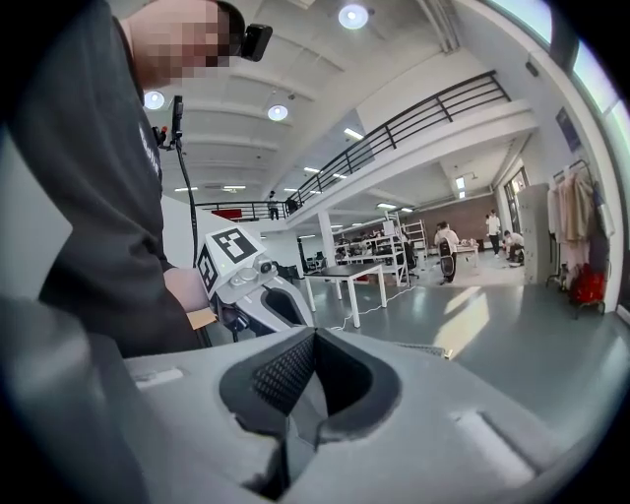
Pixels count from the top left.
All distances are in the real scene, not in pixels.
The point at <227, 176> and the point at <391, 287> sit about 863 cm from each other.
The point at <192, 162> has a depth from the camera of 476 cm.
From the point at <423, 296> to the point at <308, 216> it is 413 cm.
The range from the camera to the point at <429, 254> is 588 cm.
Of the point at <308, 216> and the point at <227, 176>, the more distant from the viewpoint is the point at <227, 176>.
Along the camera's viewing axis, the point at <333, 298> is 329 cm out.
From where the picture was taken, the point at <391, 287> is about 305 cm away.
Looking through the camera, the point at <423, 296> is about 218 cm away.
